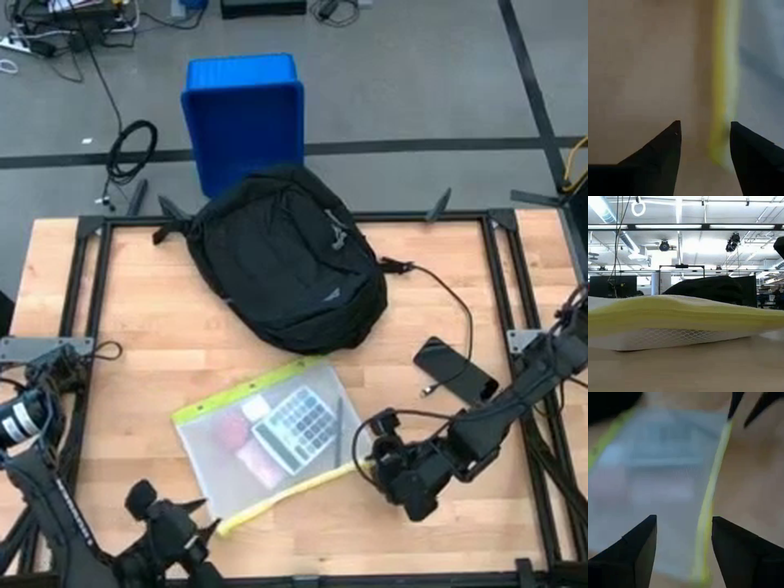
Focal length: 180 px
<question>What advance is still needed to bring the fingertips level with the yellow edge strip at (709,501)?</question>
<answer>160 millimeters</answer>
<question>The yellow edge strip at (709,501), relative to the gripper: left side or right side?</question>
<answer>right</answer>
